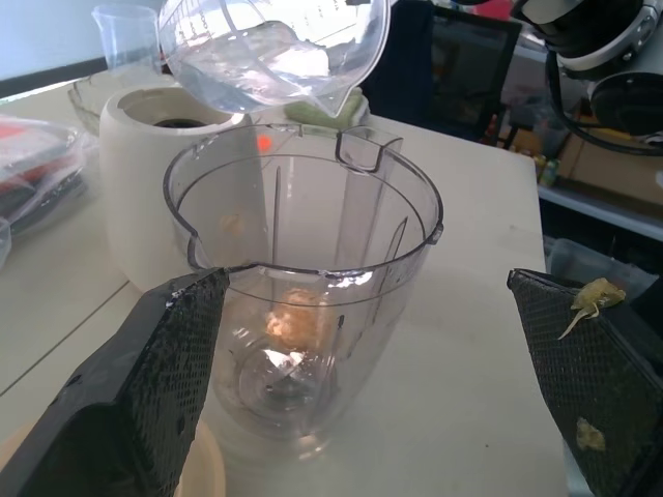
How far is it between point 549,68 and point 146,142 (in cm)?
30.8

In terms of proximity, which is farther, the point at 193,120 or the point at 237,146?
the point at 193,120

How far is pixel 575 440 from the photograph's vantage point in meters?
0.07

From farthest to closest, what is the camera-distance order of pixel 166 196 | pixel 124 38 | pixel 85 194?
pixel 124 38, pixel 85 194, pixel 166 196

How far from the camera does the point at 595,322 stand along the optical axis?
68 millimetres

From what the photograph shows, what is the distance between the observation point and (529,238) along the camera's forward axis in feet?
1.69

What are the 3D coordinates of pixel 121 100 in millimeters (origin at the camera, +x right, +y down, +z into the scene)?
(-156, -112, 306)

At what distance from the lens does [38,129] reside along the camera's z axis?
0.41 metres

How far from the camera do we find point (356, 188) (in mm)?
251

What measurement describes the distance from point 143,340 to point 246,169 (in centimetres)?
19.0

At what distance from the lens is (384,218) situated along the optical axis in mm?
242

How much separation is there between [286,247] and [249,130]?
90 millimetres

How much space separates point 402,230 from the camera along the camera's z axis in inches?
8.73

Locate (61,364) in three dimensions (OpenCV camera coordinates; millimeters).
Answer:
(-196, 85, 297)

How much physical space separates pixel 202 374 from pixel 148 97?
307 mm

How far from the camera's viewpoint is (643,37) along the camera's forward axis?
272 mm

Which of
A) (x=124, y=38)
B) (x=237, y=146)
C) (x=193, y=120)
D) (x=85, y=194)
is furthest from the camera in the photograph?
(x=124, y=38)

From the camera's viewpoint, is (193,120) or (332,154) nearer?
(332,154)

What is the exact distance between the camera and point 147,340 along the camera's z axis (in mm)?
62

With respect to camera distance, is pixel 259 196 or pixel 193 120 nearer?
pixel 259 196

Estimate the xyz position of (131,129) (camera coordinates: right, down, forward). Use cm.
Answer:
(-13.3, -8.1, 27.3)

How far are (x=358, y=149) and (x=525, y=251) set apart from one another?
338 mm

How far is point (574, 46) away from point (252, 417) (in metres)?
0.35
